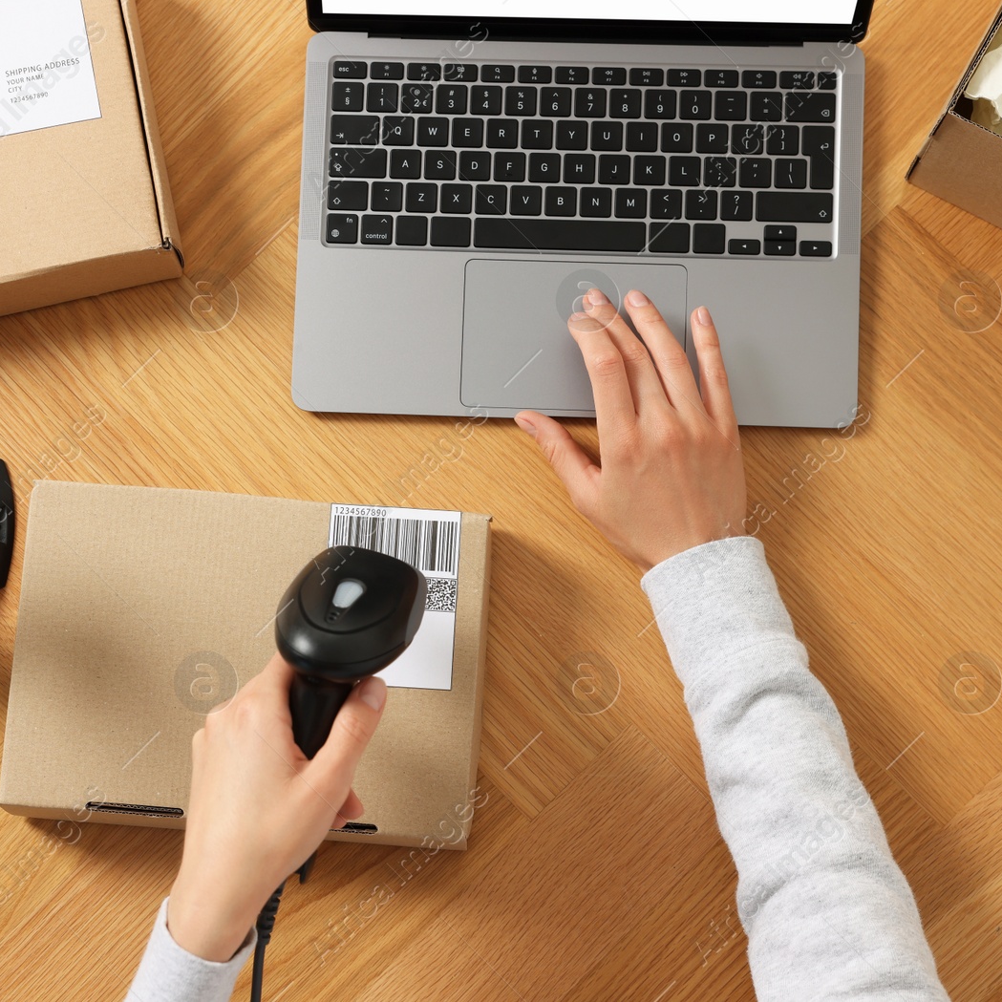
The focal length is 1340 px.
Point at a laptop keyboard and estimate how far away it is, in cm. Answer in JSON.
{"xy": [580, 156], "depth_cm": 72.9}
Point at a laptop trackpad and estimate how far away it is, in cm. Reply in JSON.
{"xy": [539, 327], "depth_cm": 72.3}
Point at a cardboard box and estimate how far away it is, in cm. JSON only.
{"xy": [198, 642], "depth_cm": 69.4}
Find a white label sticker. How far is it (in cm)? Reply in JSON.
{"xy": [425, 556], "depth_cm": 70.0}
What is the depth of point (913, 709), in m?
0.70
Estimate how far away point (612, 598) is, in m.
0.72
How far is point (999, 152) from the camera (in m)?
0.68
